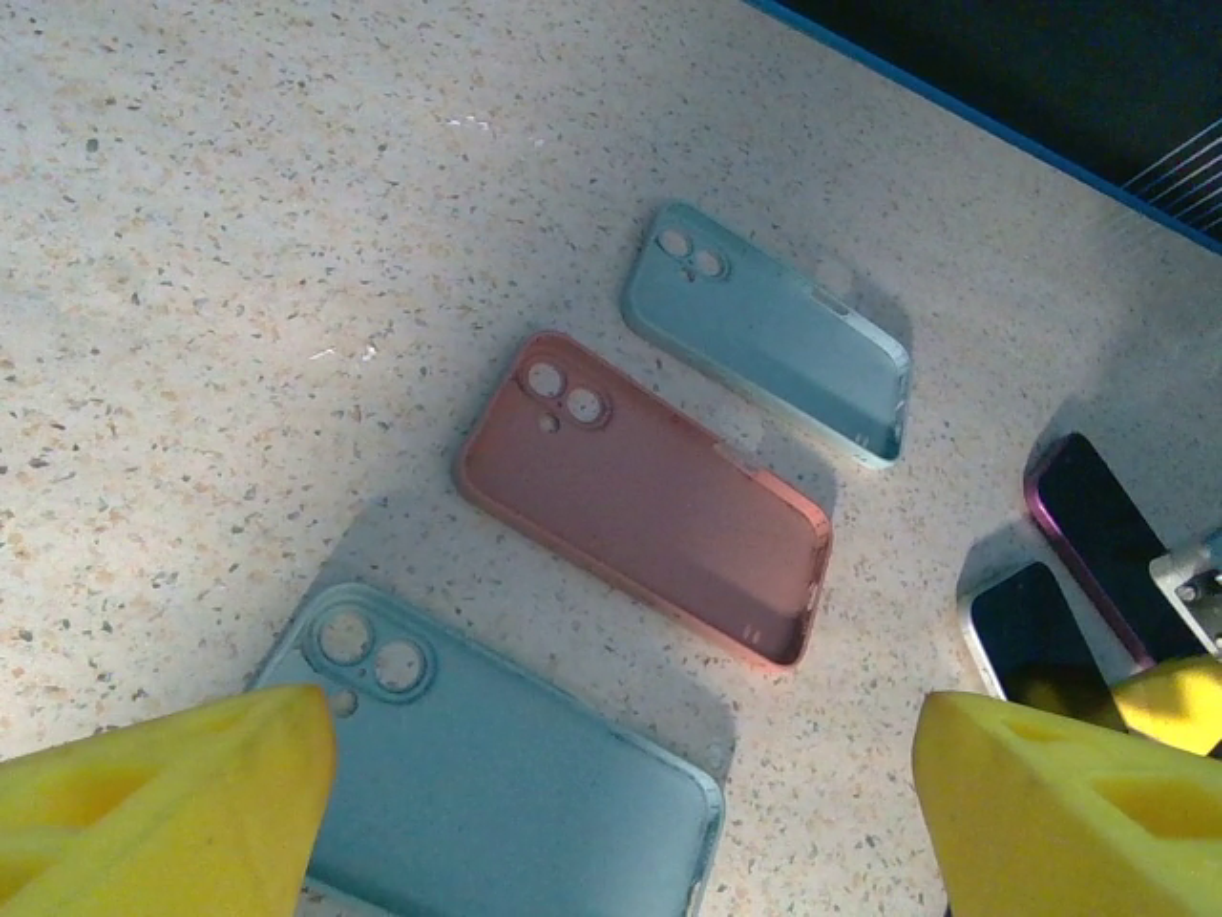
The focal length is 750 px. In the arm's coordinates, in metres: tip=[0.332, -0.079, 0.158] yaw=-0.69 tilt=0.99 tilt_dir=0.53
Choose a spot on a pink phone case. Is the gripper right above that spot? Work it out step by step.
Pink phone case: at (575, 457)
Where the gripper would land: (388, 767)
Offset right in the picture ≈ 0.054 m
Offset up in the picture ≈ 0.108 m
Picture right, in the arm's axes = (cos(yaw), sin(yaw)) = (cos(-0.69), sin(-0.69)) = (0.771, -0.637)
Picture up, in the arm's axes = (-sin(yaw), cos(yaw)) = (0.637, 0.771)
Move = offset right · picture right + offset up · picture up = 0.054 · (0.771, -0.637) + 0.108 · (0.637, 0.771) = (0.110, 0.049) m
Goal = tip + move = (0.332, -0.079) + (0.110, 0.049) = (0.442, -0.030) m
Length of the move = √(0.110² + 0.049²) = 0.120 m
Lined up (within 0.02 m)? 0.120 ≥ 0.02, so no
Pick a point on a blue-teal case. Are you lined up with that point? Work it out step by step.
Blue-teal case: at (718, 304)
Where the gripper would land: (388, 767)
Offset right in the picture ≈ 0.120 m
Offset up in the picture ≈ 0.195 m
Picture right, in the arm's axes = (cos(yaw), sin(yaw)) = (cos(-0.69), sin(-0.69)) = (0.771, -0.637)
Picture up, in the arm's axes = (-sin(yaw), cos(yaw)) = (0.637, 0.771)
Move = offset right · picture right + offset up · picture up = 0.120 · (0.771, -0.637) + 0.195 · (0.637, 0.771) = (0.217, 0.074) m
Goal = tip + move = (0.332, -0.079) + (0.217, 0.074) = (0.549, -0.005) m
Length of the move = √(0.217² + 0.074²) = 0.229 m
Lined up (within 0.02 m)? 0.229 ≥ 0.02, so no
